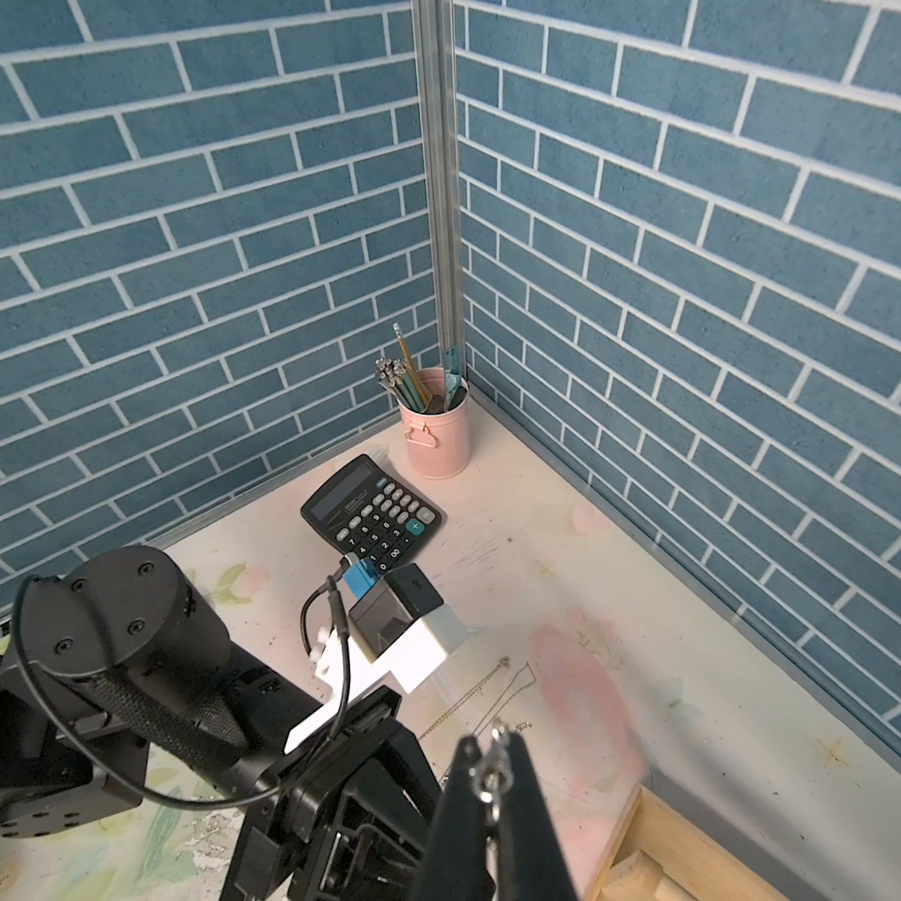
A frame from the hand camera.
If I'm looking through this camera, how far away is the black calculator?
Approx. 25.9 in
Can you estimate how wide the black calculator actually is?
Approx. 5.8 in
